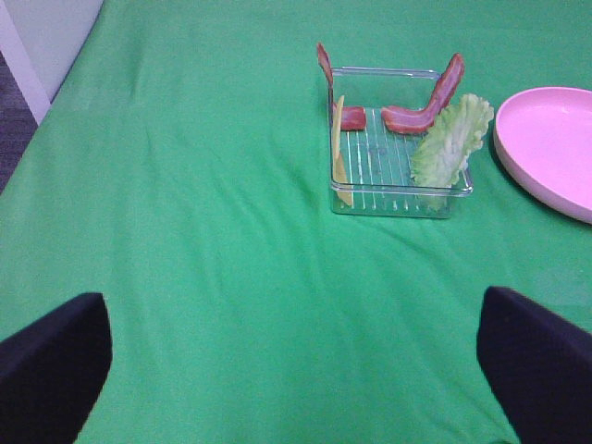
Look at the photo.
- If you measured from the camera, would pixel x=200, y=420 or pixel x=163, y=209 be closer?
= pixel x=200, y=420
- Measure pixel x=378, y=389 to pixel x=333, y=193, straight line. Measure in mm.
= 186
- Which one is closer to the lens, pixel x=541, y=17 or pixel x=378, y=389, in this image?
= pixel x=378, y=389
